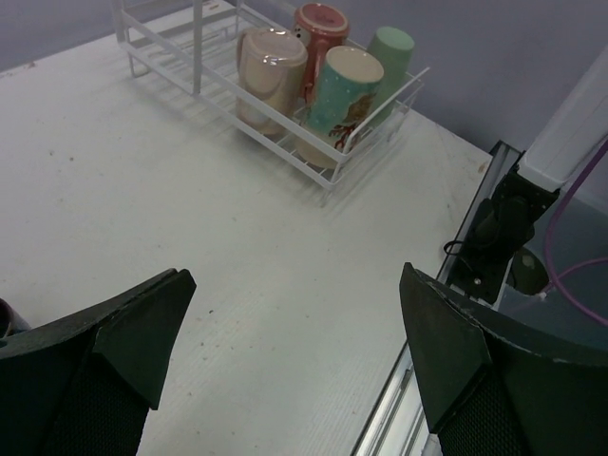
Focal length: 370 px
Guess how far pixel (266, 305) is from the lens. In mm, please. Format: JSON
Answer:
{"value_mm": 439}
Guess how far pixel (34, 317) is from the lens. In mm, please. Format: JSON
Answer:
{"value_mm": 370}
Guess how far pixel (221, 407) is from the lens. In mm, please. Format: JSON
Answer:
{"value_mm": 366}
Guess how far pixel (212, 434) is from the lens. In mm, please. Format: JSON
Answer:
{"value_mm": 351}
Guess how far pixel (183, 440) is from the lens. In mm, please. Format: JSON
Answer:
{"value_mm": 342}
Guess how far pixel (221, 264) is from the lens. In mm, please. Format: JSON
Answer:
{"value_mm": 455}
